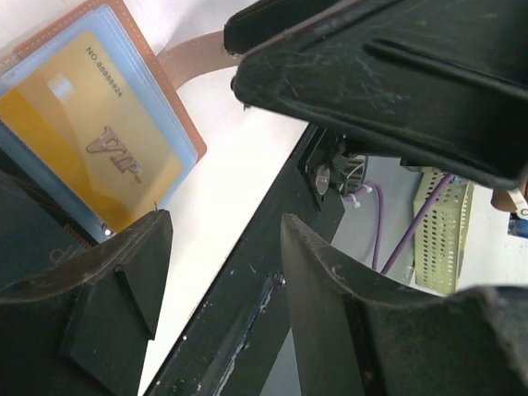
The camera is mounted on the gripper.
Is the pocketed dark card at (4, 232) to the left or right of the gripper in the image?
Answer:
left
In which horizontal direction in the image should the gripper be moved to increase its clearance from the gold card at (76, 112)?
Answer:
right
